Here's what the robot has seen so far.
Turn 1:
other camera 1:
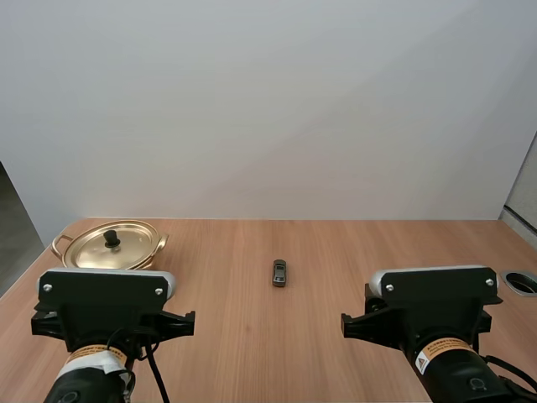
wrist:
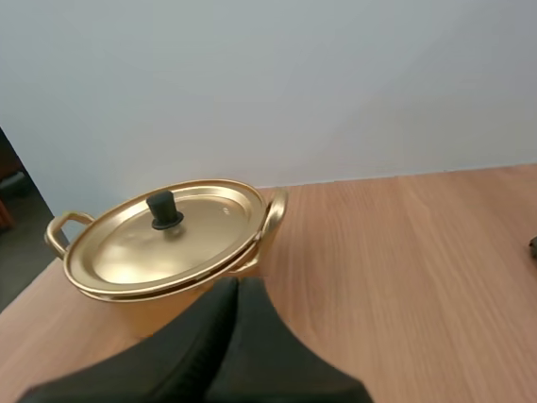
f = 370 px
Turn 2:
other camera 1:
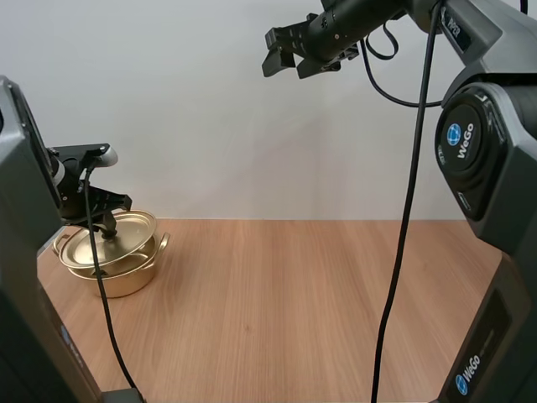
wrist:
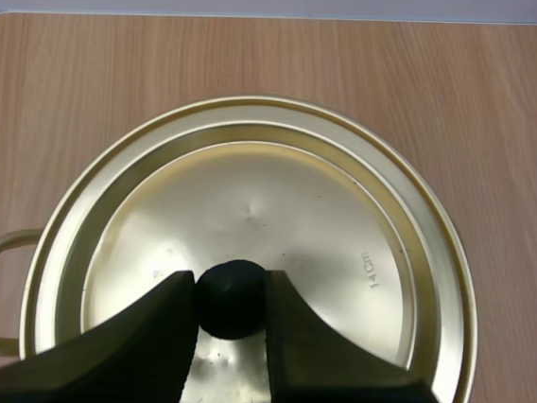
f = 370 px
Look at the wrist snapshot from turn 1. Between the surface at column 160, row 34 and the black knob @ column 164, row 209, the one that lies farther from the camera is the surface at column 160, row 34.
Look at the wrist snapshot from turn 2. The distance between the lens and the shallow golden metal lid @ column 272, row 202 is 0.148 m.
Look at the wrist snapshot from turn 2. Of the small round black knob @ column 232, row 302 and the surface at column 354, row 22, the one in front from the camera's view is the small round black knob @ column 232, row 302.
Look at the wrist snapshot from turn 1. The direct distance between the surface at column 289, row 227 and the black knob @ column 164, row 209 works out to 0.152 m.
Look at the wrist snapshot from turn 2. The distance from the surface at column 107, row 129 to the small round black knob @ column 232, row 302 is 0.188 m.
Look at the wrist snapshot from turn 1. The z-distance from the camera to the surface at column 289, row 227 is 0.409 m.
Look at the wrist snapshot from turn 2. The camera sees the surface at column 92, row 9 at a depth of 0.274 m.
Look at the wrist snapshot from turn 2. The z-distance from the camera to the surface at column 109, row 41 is 0.270 m.
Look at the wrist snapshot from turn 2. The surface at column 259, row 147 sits 0.153 m from the camera.
